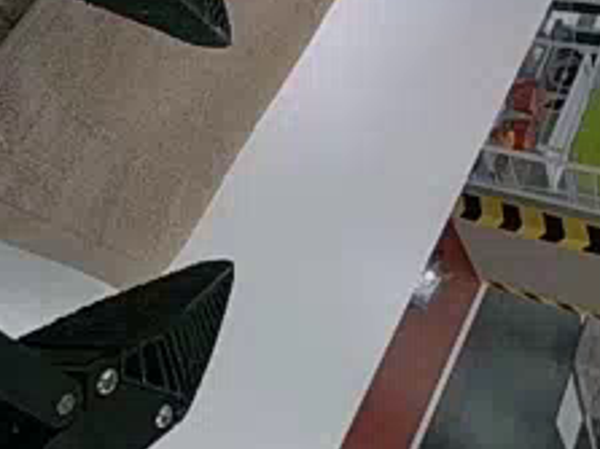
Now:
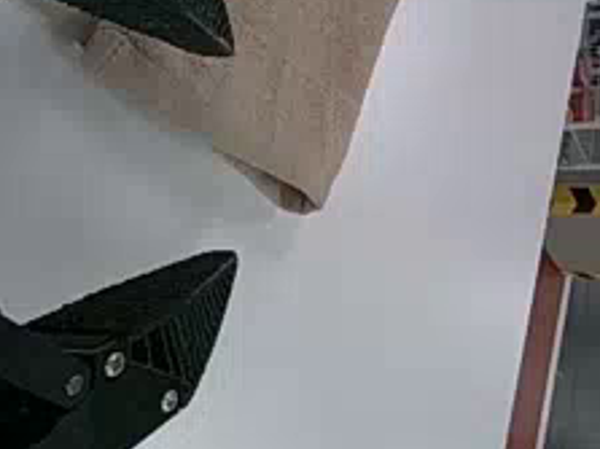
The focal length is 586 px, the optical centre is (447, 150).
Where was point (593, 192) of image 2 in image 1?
[522, 212]
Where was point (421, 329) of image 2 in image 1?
[247, 382]
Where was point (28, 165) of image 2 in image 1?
out of view
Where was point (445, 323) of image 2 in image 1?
[277, 376]
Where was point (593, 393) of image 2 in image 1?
[484, 396]
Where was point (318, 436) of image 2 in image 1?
out of view
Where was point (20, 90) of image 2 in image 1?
out of view
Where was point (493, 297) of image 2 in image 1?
[341, 349]
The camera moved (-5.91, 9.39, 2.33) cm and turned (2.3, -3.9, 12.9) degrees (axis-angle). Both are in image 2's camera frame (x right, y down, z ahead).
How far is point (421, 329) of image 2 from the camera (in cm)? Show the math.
In image 1: (247, 382)
Lens distortion: small
Without the rotation = (247, 382) rotated by (-2.3, 3.9, -12.9) degrees = (346, 440)
Shift in y = 440 - 329 = 111 px
Pixels from centre = 440 - 150 = 290 px
Depth = (focal length * move down - pixels from centre * move ahead) / shift = (586 * 9.39 - 290 * 2.33) / 111 = (5502.54 - 675.7) / 111 = 4826.84 / 111 = 43.5 cm
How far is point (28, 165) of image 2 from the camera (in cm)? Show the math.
In image 1: out of view, so can't triangulate
Depth ≈ 20.5 cm
